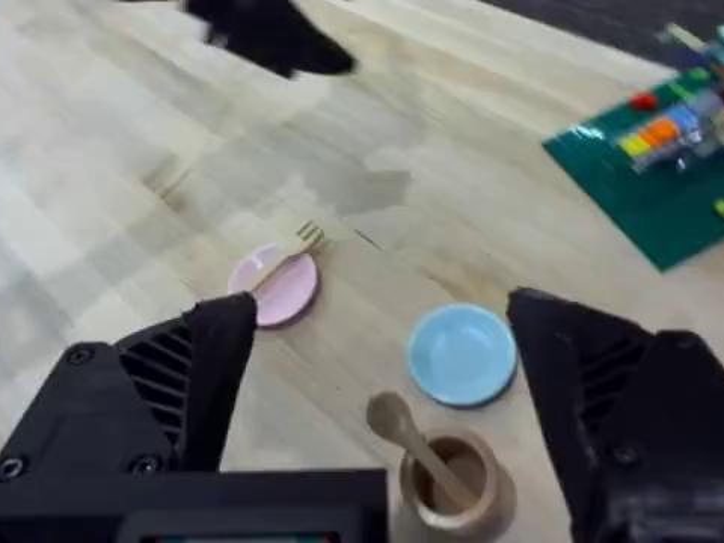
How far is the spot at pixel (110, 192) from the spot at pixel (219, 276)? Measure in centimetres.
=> Around 18.5 cm.
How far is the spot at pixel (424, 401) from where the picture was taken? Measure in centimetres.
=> Roughly 40.6 cm.
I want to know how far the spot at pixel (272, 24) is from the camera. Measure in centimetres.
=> It's roughly 33.9 cm from the lens.
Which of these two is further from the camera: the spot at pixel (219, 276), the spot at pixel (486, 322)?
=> The spot at pixel (219, 276).
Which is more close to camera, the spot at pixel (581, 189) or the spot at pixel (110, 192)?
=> Pretty sure it's the spot at pixel (581, 189).
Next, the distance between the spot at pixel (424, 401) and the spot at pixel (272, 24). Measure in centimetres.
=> Somewhere around 27.6 cm.
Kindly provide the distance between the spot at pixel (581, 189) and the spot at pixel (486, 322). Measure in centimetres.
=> ~15.2 cm
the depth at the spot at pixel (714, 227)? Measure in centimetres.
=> Around 42.0 cm.
